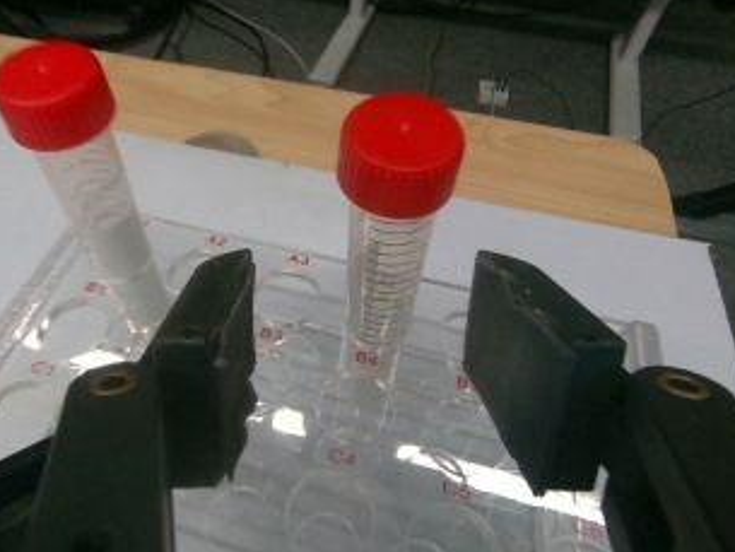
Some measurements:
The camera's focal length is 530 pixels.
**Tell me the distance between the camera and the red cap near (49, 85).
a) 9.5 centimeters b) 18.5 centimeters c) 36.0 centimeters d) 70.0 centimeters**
a

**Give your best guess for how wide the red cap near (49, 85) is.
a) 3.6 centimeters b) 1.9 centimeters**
b

